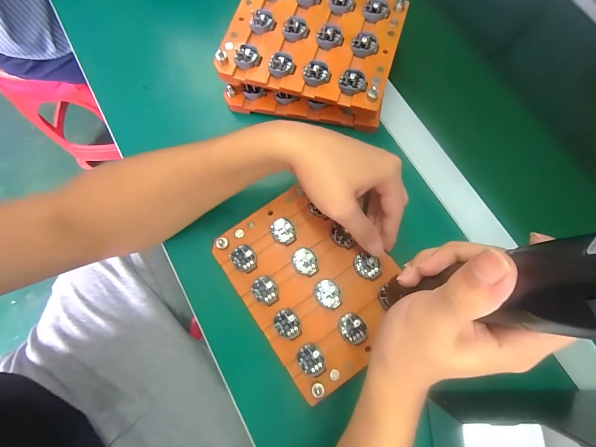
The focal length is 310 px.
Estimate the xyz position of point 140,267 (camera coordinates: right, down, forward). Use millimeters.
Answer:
(-220, 61, 432)

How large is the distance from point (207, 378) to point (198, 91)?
0.62m

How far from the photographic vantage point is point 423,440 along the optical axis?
12.34 inches

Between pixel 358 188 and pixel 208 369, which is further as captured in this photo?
pixel 208 369

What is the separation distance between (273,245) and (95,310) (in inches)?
11.15

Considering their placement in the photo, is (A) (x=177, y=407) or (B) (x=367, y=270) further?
(A) (x=177, y=407)

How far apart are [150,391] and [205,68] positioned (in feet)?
2.07

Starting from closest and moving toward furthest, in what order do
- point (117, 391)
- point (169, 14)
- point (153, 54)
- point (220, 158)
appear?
1. point (220, 158)
2. point (117, 391)
3. point (169, 14)
4. point (153, 54)

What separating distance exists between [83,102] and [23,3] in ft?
1.13

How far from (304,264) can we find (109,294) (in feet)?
0.95

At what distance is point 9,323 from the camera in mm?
1033

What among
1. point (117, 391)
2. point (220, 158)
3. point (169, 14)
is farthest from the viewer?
point (169, 14)

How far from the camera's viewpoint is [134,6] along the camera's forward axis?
0.57 meters

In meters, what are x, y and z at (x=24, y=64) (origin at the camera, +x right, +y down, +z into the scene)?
(-0.635, -0.369, 0.717)

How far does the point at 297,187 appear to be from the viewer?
0.34 meters

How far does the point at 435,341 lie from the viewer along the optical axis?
0.566ft

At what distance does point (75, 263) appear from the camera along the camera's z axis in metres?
0.32

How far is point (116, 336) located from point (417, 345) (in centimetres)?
40.2

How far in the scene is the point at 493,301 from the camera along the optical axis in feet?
0.47

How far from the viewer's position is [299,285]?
1.033 ft

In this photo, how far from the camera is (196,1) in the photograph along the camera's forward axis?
1.799 feet

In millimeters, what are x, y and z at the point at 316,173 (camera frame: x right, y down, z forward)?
(15, -41, 253)

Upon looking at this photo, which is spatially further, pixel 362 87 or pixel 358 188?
pixel 362 87
